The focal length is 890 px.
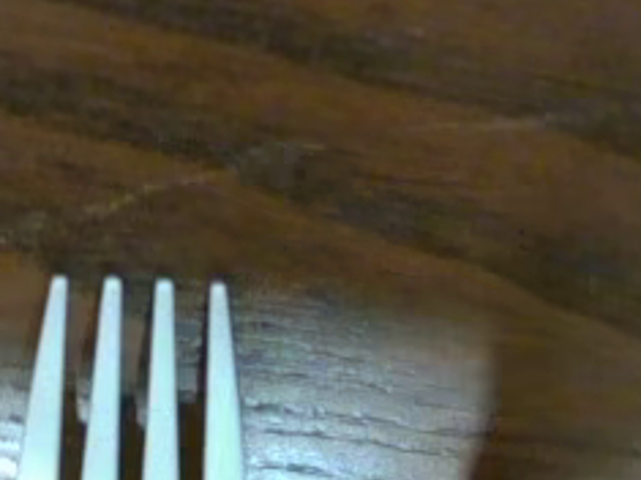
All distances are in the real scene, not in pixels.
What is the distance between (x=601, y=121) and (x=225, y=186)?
34 mm

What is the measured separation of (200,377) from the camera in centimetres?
8.9

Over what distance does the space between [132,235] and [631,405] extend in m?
0.053

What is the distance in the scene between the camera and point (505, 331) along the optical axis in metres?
0.093

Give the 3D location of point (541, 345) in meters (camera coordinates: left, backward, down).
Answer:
(-0.021, -0.094, 0.010)

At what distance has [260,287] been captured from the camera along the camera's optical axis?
88mm

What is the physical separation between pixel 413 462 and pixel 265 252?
1.12 inches

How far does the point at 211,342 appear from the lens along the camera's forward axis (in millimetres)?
87

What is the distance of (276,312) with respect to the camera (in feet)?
0.293

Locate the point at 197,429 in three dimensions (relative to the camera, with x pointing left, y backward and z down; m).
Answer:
(0.012, -0.089, 0.019)

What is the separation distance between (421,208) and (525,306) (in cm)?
1.5

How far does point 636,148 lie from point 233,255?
0.037 m

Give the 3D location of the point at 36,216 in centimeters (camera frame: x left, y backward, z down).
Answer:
(2.7, -8.2, -0.2)

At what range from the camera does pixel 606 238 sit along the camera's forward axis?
3.55 inches

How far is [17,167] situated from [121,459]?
0.102 feet

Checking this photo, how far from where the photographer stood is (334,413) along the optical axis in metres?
0.094

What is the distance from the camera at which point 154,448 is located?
3.37 inches

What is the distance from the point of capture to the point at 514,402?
9.6cm
